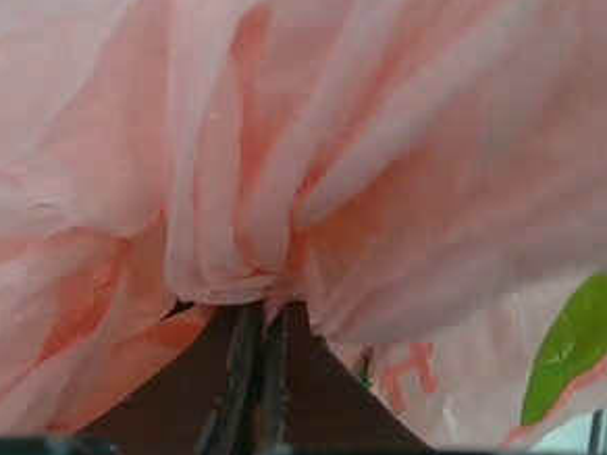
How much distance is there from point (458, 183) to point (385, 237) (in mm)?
13

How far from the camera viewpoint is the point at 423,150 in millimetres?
114

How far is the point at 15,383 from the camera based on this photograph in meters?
0.124

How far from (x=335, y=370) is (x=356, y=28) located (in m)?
0.046

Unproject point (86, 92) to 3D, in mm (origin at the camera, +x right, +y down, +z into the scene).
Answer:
(-32, -20, 120)

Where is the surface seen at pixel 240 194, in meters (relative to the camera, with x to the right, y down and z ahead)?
(-0.009, -0.005, 0.114)

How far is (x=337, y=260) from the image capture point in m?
0.122

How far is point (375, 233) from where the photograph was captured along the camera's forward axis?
4.78 inches

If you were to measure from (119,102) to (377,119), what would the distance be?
3.9 centimetres

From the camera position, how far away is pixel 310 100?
0.109 metres

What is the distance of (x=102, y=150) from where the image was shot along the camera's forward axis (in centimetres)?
12.1

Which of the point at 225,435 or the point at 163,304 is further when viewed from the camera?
the point at 163,304

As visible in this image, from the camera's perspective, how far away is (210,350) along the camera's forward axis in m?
0.108

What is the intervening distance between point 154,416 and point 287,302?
0.144 feet

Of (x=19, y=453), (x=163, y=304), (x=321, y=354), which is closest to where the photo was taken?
(x=19, y=453)

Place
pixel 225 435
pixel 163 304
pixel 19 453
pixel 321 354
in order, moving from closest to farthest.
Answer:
pixel 19 453
pixel 225 435
pixel 321 354
pixel 163 304

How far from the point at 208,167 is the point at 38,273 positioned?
0.033 meters

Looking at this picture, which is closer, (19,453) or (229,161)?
(19,453)

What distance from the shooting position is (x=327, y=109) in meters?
0.109

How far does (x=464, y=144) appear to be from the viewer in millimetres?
114

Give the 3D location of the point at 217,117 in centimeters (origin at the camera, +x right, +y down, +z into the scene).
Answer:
(-1.2, -1.5, 11.0)

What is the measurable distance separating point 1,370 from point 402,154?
68 mm
